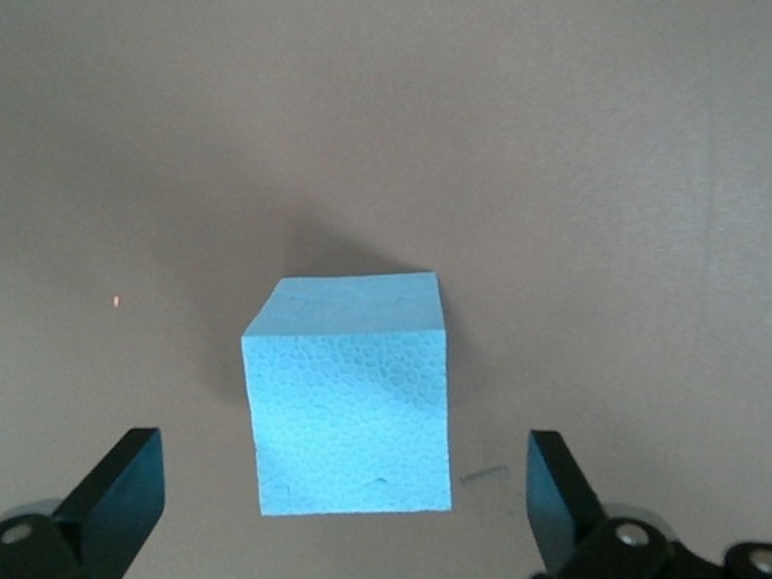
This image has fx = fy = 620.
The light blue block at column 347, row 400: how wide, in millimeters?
Best guess: 58 mm.
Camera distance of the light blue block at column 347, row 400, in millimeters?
180 mm.
